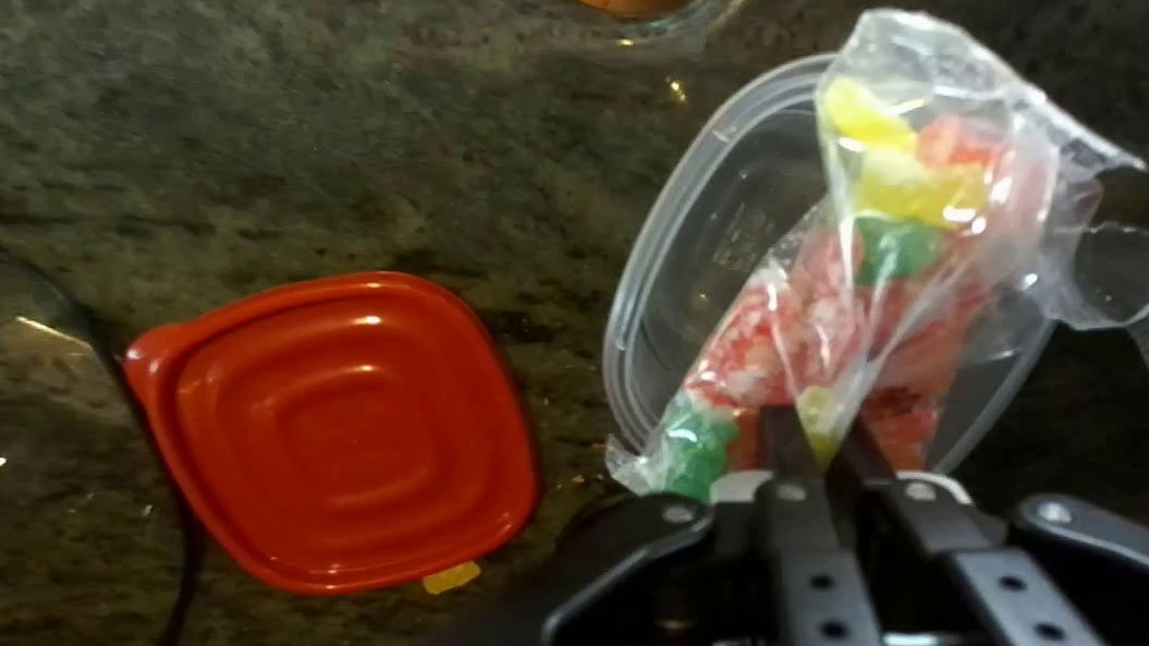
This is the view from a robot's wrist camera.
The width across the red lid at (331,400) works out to 15.5 centimeters.
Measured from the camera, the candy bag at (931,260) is 15.4 centimeters away.
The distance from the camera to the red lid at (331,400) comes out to 36.0 centimeters.
